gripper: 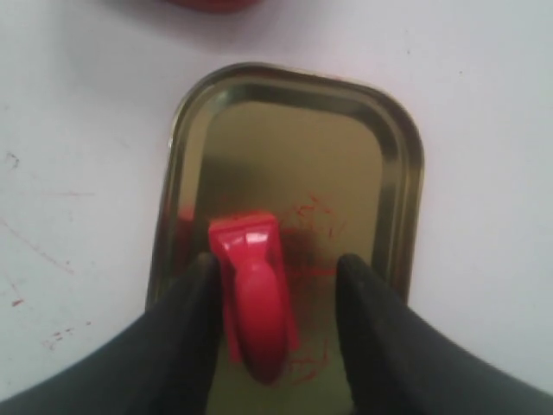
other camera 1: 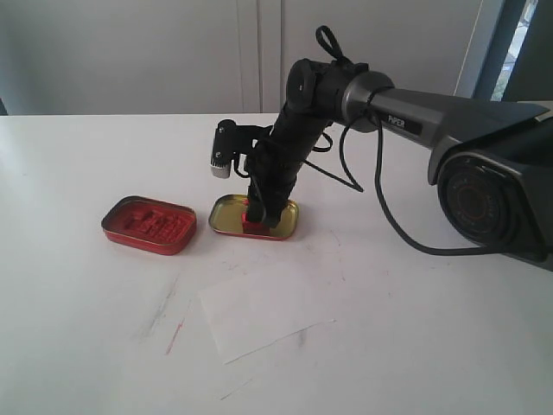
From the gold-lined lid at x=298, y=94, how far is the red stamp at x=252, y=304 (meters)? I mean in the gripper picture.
0.07m.

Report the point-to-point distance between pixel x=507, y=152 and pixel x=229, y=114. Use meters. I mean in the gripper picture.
0.10m.

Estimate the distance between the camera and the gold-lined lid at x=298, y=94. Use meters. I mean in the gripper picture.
0.14m.

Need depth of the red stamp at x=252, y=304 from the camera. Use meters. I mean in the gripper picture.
0.10m.

